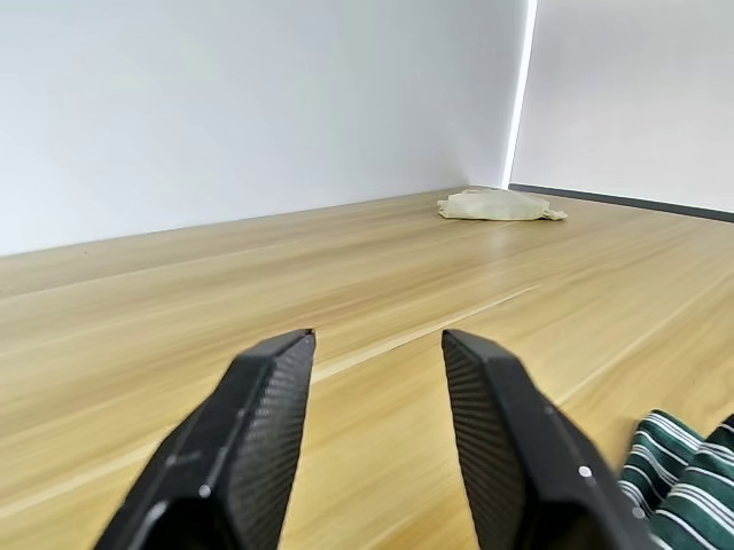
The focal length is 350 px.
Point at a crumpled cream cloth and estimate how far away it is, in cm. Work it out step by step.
Pixel: (499, 205)
Endpoints: (437, 203), (551, 203)
Apparent size = 551 - 437 = 114 px
Real size: about 20.2 cm
Distance = focal length * real size / apparent size = 350 * 20.2 / 114 = 62.0 cm
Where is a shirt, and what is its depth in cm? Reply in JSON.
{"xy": [688, 470], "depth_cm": 17.3}
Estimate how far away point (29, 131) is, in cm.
44.8
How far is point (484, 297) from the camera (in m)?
0.37
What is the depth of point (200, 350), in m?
0.30
